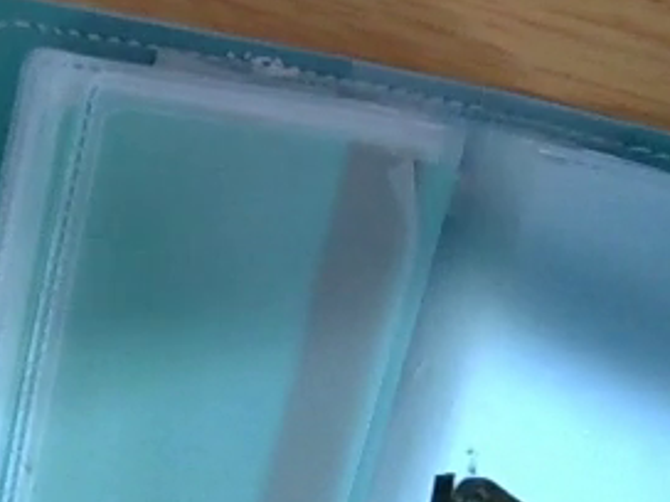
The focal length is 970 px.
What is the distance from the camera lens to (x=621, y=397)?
0.474 ft

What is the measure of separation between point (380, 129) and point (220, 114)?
0.024 metres

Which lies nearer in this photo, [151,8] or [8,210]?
[8,210]

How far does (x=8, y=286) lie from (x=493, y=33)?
0.081 m

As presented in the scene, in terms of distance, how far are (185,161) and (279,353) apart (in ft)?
0.105

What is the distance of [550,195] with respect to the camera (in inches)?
5.57

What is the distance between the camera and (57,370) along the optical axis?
0.406ft

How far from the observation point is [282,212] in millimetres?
130

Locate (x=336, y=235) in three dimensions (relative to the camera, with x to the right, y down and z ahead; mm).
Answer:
(0, -2, 135)

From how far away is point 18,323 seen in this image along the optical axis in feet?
0.397

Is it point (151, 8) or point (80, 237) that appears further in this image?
point (151, 8)

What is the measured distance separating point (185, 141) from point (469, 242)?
0.153 feet

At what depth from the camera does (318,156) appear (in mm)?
130

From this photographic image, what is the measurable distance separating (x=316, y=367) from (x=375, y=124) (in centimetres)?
3.6

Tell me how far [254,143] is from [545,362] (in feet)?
0.176

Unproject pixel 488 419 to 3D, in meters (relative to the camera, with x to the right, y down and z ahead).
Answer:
(0.022, 0.024, 0.150)

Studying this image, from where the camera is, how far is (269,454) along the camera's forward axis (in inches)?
5.61

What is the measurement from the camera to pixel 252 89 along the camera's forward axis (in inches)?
4.94

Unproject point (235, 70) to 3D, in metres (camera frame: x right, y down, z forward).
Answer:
(-0.013, -0.024, 0.128)

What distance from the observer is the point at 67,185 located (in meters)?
0.117

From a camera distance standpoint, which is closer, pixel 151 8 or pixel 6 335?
pixel 6 335
